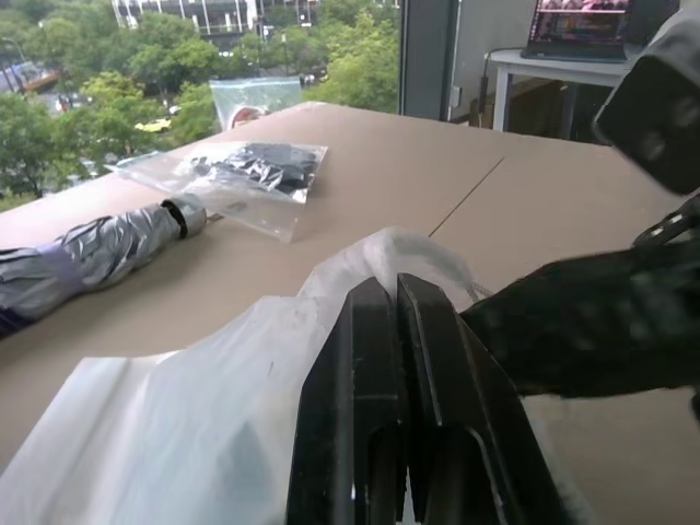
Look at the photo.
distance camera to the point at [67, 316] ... 30.1 cm
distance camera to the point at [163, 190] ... 44.3 cm
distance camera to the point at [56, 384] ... 24.5 cm
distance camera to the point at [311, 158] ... 49.0 cm
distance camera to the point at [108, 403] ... 23.2 cm
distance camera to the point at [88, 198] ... 44.6 cm
